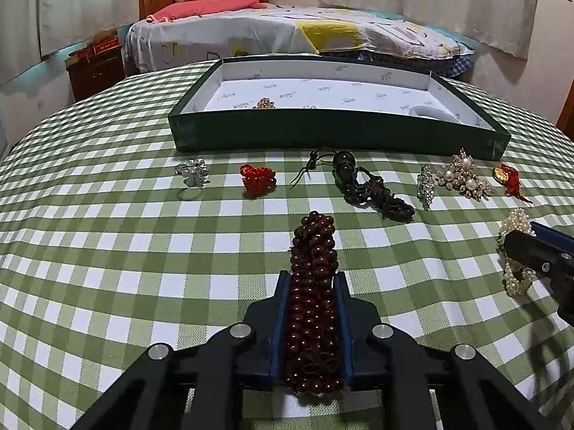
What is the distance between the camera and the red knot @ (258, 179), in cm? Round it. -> 17 centimetres
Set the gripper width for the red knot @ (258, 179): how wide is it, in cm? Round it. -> 2 centimetres
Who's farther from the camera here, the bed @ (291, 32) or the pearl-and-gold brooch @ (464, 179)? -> The bed
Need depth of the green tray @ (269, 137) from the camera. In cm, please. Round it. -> 21 centimetres
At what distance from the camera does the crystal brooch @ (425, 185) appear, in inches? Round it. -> 7 inches
